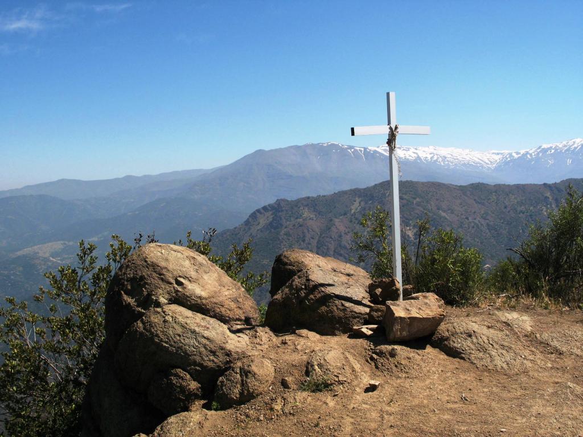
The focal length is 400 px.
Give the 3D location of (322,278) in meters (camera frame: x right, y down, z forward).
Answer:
(0.62, 1.21, 8.06)

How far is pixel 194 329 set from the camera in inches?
259

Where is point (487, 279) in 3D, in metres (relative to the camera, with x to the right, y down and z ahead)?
(5.67, 1.75, 11.62)

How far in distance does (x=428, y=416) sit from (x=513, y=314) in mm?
3708

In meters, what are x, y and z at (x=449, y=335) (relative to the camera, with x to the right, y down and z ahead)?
(2.70, 2.00, 6.85)

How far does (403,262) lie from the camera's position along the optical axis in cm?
1136

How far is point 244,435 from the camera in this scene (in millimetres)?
5238

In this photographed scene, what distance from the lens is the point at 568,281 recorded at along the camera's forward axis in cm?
1032

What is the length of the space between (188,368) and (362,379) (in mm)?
2706

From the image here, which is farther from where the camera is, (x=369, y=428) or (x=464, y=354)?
(x=464, y=354)

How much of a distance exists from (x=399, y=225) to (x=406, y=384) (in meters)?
3.31

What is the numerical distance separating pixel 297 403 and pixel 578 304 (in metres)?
7.18

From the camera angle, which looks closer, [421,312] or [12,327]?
[421,312]

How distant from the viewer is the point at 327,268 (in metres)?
8.58

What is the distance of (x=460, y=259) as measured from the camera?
401 inches

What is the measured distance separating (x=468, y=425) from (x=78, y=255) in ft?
34.6

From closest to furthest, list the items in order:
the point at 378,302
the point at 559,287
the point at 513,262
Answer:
the point at 378,302
the point at 559,287
the point at 513,262

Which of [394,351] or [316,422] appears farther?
[394,351]

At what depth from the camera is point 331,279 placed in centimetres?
815

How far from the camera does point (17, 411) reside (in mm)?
9562

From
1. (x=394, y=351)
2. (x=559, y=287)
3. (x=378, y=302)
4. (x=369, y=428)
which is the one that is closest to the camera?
(x=369, y=428)

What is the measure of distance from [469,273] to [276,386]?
19.8ft

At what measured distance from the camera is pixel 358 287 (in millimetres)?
8258
